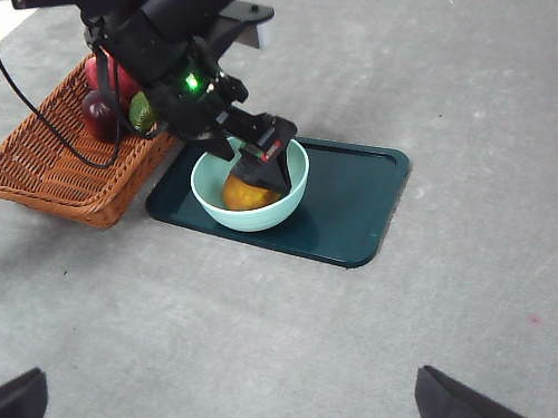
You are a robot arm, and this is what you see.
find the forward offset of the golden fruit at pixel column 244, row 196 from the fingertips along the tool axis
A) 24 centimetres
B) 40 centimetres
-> B
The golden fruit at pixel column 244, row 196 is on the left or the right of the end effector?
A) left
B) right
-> B
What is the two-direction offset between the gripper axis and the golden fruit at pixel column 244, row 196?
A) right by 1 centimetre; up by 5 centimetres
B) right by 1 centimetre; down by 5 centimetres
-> B
